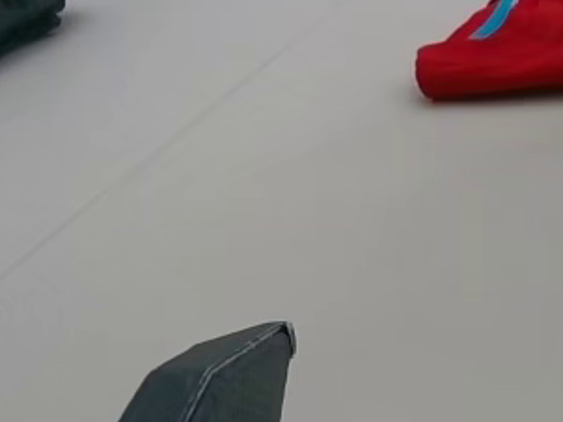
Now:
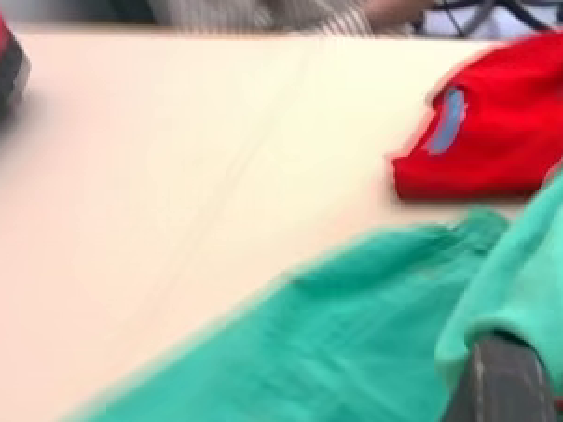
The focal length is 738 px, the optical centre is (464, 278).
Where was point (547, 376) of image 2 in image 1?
moved
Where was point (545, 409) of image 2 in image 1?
on the gripper
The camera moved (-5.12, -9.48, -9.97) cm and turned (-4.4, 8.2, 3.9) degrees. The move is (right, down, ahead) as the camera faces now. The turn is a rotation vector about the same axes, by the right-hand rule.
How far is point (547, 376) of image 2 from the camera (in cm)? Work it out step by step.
In image 1: it moved, so can't triangulate
Depth ≈ 8.1 cm
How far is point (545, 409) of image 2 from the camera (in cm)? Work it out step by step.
In image 1: it moves with the camera, so can't triangulate
Depth ≈ 7.3 cm
